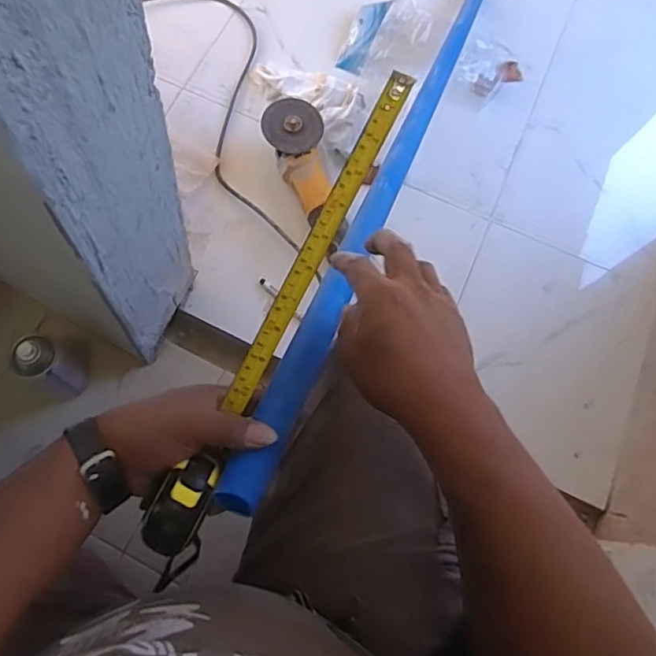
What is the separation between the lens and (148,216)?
2.001ft

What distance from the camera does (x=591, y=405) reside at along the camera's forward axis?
3.104ft

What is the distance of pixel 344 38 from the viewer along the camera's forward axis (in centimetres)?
107.0

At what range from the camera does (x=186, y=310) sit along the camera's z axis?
0.910 meters

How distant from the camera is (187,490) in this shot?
1.271 ft

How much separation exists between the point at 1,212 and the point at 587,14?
125.1 cm

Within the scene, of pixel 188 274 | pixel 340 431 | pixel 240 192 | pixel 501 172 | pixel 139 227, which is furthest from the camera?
pixel 501 172

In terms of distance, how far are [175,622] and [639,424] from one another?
769mm

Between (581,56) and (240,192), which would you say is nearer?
(240,192)

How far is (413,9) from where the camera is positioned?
41.69 inches

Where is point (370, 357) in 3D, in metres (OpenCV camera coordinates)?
(0.027, 0.019, 0.392)

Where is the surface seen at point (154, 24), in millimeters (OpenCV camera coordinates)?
(-323, -565, 1013)

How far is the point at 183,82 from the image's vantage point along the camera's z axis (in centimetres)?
100.3

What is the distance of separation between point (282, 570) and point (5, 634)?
0.726ft

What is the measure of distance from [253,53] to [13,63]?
0.837m

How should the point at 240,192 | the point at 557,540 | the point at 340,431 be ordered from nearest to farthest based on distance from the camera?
the point at 557,540 < the point at 340,431 < the point at 240,192

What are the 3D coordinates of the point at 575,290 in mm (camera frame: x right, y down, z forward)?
(406, -65, 996)

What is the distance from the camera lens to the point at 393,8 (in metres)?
1.073

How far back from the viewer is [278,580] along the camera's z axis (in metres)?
0.502

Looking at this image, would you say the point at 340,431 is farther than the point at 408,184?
No

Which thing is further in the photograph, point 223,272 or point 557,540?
point 223,272

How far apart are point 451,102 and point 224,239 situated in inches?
20.06

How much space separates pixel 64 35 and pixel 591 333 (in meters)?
0.894
